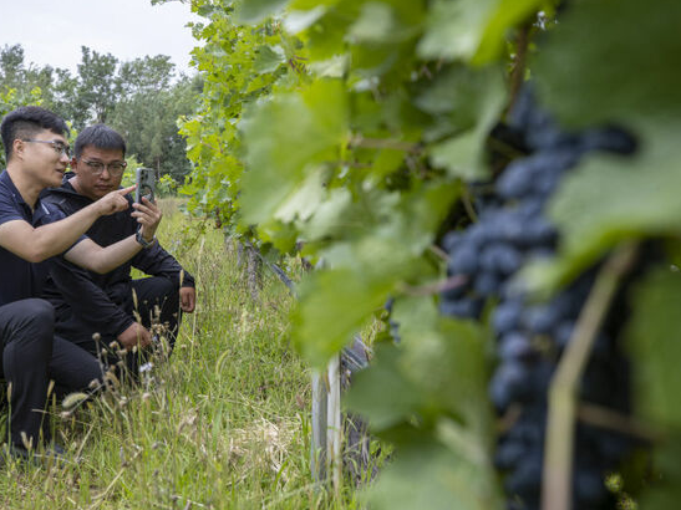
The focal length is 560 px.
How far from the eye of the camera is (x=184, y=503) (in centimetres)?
200

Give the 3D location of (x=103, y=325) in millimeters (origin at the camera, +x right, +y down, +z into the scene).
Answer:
(-1614, 479, 3755)

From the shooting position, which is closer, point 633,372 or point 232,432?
point 633,372

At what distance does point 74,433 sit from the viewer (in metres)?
2.97

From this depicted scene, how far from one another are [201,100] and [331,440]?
646 centimetres

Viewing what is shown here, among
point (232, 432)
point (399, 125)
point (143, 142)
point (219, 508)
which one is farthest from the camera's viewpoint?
point (143, 142)

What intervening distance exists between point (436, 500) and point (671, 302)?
0.26 metres

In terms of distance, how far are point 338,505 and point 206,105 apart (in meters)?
5.46

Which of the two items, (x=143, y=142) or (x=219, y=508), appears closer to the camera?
(x=219, y=508)

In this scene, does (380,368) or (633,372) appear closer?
(633,372)

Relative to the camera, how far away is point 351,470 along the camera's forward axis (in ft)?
7.18

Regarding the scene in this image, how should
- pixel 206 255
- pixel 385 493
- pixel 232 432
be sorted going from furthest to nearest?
pixel 206 255
pixel 232 432
pixel 385 493

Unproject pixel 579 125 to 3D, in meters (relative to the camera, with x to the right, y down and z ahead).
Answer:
(0.16, -0.09, 0.39)

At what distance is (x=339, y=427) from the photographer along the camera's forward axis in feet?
6.32

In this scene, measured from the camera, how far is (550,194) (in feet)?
1.44

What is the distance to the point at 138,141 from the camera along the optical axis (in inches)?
1858

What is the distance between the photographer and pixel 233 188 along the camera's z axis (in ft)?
11.6

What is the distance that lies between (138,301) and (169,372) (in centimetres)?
147

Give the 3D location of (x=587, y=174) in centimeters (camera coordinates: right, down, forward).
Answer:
(14, -5, 33)

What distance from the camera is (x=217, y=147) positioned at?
4.22 metres

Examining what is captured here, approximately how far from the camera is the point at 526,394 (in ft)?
1.44

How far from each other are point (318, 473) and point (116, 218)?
9.54 feet

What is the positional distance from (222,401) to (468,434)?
8.56ft
